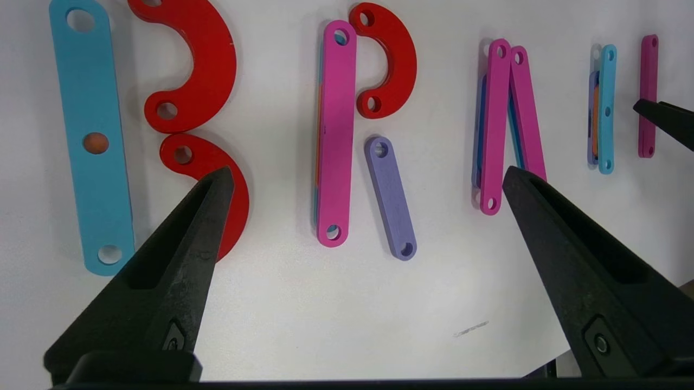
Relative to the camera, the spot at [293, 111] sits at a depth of 20 centimetres.
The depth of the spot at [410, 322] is 26 centimetres.
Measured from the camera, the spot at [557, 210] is 10 centimetres away.
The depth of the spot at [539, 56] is 29 centimetres.
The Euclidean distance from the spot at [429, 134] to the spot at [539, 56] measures 13 centimetres.
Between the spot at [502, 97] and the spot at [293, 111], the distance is 16 centimetres.
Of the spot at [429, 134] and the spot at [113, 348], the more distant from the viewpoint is the spot at [429, 134].
